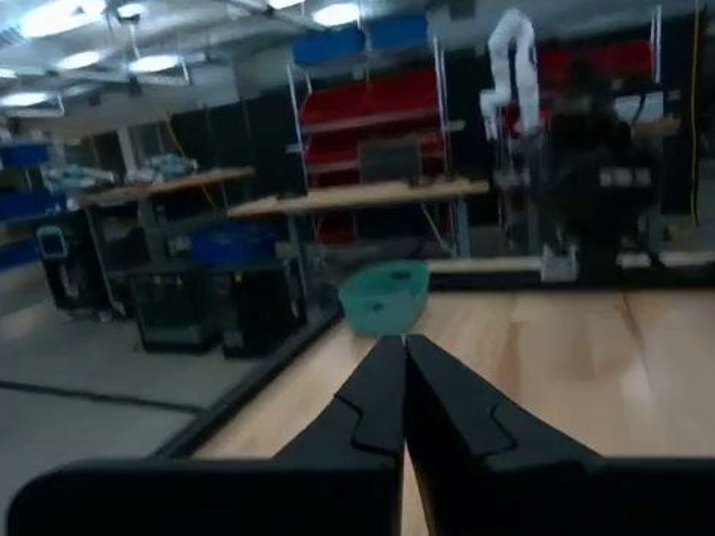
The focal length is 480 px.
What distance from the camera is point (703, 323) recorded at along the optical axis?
1.800 feet

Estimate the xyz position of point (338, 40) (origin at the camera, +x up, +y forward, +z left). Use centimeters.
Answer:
(173.3, 368.3, 14.2)

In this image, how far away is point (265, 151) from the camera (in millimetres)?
4352

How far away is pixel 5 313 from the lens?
454.0 centimetres

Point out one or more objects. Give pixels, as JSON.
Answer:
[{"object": "teal bin", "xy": [382, 295]}]

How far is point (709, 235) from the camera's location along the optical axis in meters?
3.405

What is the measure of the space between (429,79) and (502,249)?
1.376 metres

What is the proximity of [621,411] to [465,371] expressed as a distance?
405mm

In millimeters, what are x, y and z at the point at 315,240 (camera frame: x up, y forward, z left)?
(228, 4035, 354)

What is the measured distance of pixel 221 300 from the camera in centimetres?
281.0

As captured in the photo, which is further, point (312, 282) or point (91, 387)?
point (312, 282)

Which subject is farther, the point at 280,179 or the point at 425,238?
the point at 280,179

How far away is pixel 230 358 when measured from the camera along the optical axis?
2796 millimetres

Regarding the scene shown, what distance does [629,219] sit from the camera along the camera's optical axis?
2.140 feet

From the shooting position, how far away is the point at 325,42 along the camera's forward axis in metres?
3.708

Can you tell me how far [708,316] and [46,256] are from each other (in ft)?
14.071

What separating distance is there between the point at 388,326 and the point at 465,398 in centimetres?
57.4
